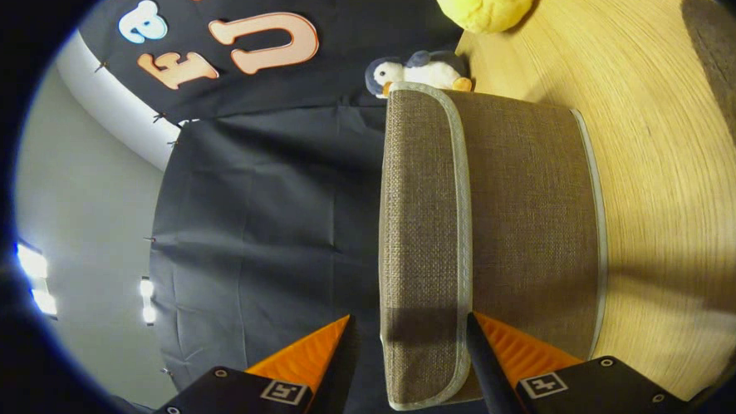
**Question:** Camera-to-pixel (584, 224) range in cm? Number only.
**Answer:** 16.3

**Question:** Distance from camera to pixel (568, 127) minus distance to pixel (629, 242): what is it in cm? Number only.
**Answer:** 4.3

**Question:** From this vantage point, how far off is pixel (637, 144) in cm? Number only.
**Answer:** 12.3

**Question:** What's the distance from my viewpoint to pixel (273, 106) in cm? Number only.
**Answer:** 101.1

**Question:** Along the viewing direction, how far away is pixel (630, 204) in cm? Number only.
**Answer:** 13.8

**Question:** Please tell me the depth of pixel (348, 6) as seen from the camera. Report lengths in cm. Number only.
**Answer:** 48.6

